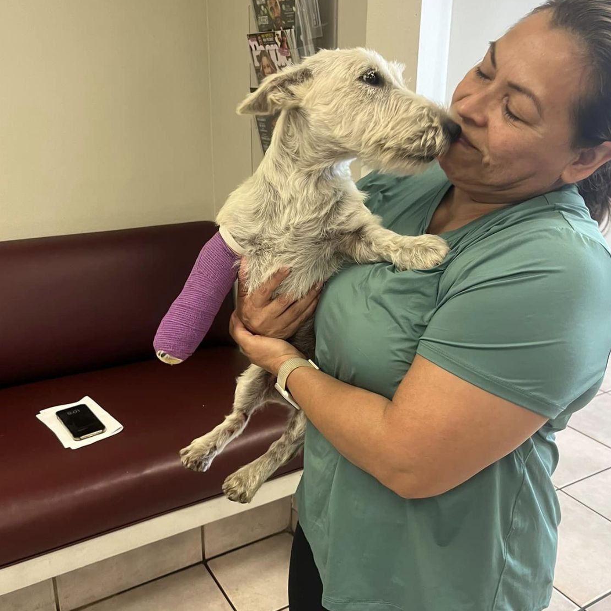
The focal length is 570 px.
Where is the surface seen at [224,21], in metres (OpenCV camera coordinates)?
(-0.38, -1.33, 2.67)

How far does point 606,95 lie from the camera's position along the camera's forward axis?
821 millimetres

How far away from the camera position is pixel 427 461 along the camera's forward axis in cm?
82

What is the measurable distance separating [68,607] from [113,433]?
646 millimetres

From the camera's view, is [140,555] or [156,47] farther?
[156,47]

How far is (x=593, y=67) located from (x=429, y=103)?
38 cm

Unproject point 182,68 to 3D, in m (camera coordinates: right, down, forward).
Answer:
(-0.61, -1.17, 2.82)

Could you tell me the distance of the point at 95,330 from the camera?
258 cm

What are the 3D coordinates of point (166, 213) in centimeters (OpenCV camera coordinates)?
(-73, -49, 302)

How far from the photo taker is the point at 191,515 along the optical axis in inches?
78.5

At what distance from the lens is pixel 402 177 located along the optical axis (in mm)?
1302

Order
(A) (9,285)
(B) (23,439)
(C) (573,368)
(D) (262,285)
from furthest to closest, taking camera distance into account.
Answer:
(A) (9,285) > (B) (23,439) > (D) (262,285) > (C) (573,368)

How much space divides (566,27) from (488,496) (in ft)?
2.35

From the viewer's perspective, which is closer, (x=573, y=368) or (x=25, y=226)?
(x=573, y=368)

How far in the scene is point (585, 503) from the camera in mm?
2675

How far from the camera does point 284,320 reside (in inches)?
47.2

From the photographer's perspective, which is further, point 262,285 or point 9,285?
point 9,285

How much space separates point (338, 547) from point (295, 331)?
1.44 feet

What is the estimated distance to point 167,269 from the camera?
275 centimetres

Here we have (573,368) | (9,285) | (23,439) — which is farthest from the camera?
(9,285)

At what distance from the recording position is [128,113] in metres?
2.75

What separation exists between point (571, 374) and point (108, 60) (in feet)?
8.42

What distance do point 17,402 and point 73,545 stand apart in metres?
0.72
